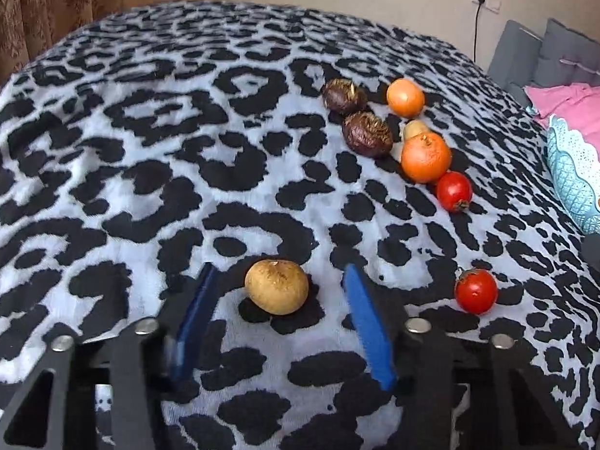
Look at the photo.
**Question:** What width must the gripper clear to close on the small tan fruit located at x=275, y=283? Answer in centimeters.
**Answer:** Around 2.7 centimeters.

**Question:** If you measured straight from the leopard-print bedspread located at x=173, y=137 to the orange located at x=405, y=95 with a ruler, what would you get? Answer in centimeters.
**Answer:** Around 21.0 centimeters.

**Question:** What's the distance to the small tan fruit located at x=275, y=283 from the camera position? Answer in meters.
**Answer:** Around 0.121 meters.

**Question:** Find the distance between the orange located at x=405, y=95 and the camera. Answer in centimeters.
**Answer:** Around 25.8 centimeters.

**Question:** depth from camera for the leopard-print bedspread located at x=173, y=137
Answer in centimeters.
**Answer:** Around 19.9 centimeters.

